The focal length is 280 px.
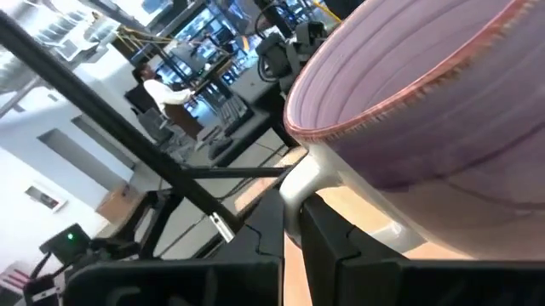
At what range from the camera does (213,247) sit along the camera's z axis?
709mm

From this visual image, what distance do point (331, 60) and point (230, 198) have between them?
2.114 feet

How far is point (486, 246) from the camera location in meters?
0.09

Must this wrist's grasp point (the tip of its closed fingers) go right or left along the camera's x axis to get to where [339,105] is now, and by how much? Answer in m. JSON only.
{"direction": "right", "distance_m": 0.021}

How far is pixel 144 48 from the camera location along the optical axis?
378.5cm

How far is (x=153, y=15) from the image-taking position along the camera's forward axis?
368.3 centimetres

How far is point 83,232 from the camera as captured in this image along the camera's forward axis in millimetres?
584

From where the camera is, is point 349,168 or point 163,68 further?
point 163,68

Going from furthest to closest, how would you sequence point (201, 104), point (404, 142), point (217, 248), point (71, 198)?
point (71, 198) → point (201, 104) → point (217, 248) → point (404, 142)

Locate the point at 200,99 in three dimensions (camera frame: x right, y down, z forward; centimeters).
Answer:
(-90.0, -71.1, 352.0)

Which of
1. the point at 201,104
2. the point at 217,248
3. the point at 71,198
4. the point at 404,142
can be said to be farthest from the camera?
the point at 71,198

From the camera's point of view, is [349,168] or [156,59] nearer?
[349,168]

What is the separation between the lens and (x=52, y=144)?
162.39 inches

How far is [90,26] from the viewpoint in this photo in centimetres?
379.7

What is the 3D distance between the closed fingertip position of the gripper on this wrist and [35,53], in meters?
0.55

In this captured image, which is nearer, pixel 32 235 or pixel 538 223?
pixel 538 223

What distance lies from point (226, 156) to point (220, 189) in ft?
1.06

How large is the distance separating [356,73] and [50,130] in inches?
207.39

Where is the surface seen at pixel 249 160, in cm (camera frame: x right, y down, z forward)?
(-7.8, 2.0, 98.6)

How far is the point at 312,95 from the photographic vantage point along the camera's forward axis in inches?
4.81

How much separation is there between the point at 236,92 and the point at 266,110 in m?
0.29

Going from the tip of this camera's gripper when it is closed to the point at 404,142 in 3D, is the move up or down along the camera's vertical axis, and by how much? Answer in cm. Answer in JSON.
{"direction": "up", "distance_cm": 2.1}

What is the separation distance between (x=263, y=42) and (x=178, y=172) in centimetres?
32.9

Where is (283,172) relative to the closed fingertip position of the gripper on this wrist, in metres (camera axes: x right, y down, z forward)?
(0.020, 0.025, 0.579)

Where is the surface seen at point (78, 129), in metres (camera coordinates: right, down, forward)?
(-3.094, -0.404, 4.399)

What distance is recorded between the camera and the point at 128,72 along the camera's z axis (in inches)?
167.02

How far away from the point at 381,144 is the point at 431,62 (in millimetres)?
86
